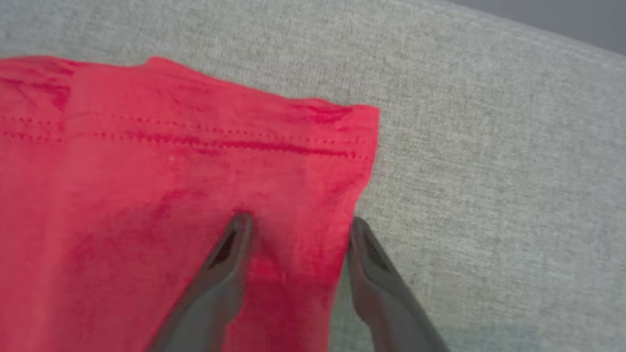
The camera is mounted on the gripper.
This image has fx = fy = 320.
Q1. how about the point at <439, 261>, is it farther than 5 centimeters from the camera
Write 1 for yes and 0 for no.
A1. 1

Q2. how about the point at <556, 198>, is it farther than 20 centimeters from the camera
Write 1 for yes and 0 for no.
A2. 0

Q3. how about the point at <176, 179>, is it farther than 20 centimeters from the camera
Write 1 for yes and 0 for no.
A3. 0

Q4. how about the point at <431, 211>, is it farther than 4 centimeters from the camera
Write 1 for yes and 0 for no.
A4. 1

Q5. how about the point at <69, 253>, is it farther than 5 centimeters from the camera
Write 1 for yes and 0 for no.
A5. 1

